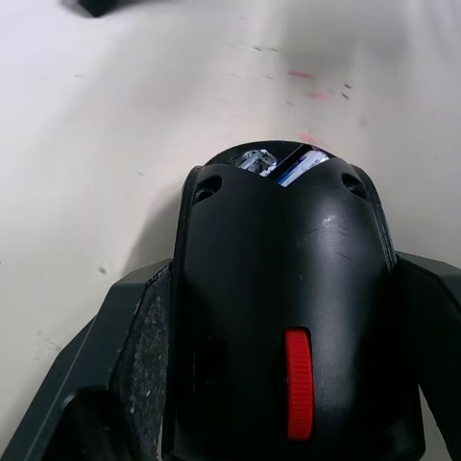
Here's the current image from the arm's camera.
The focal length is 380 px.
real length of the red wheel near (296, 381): 2.0 cm.
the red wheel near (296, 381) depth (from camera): 6.9 cm.
